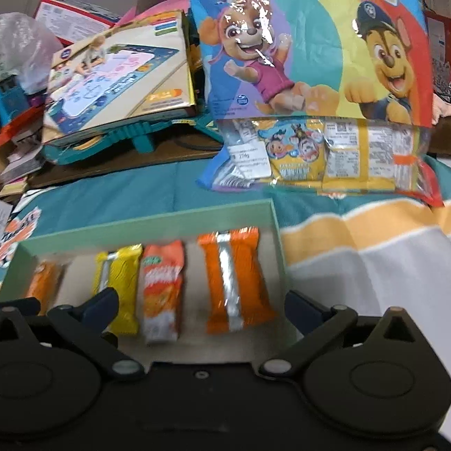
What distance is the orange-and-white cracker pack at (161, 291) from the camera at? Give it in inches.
10.8 in
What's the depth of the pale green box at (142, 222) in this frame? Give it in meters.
0.298 m
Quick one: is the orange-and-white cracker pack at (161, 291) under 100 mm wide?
yes
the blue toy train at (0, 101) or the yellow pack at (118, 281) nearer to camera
the yellow pack
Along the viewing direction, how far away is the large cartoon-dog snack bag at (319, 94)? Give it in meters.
0.250 m
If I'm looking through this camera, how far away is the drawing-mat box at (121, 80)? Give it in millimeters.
390 mm
